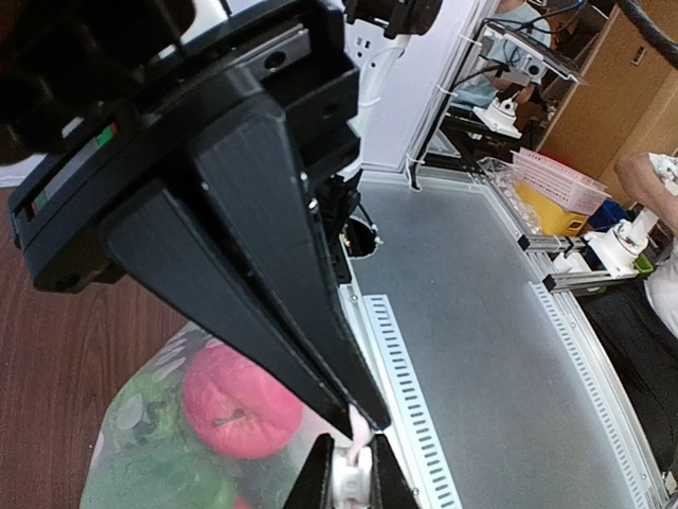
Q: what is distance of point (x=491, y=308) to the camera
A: 578 millimetres
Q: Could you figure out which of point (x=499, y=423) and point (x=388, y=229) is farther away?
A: point (x=388, y=229)
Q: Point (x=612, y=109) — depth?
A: 2029 millimetres
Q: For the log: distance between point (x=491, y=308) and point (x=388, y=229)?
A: 228 millimetres
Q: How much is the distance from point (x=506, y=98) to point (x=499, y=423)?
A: 1149 millimetres
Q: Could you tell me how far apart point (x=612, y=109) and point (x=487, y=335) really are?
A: 2675 millimetres
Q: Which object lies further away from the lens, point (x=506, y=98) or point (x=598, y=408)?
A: point (x=506, y=98)
